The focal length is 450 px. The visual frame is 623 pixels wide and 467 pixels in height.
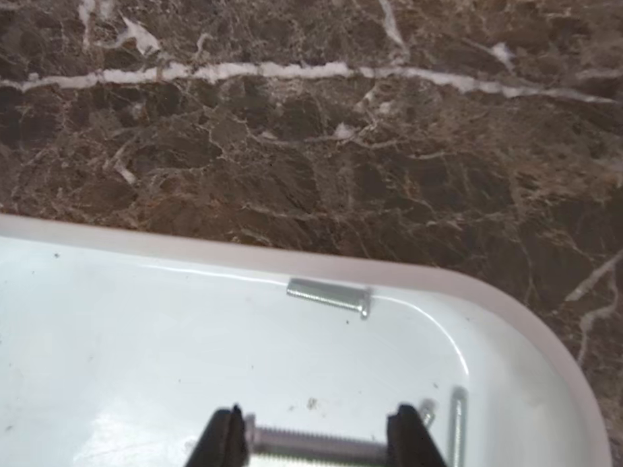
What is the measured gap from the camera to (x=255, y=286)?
18.7 centimetres

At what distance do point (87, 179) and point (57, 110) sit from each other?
0.032m

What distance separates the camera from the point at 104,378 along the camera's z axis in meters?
0.191

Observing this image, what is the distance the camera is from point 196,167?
18.9 cm

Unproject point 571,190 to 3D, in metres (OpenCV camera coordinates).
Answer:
(0.104, -0.017, 0.182)

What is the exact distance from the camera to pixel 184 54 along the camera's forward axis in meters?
0.188

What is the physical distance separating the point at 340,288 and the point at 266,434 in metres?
0.060

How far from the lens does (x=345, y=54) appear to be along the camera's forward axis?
0.605ft

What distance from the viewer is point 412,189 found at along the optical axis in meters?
0.185

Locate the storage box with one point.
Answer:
[153, 246]

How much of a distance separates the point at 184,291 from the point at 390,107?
0.362 ft

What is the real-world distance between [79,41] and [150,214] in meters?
0.078

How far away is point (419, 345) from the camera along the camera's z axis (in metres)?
0.185

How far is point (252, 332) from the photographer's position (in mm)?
188

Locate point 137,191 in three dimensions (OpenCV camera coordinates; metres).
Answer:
(-0.074, -0.017, 0.191)
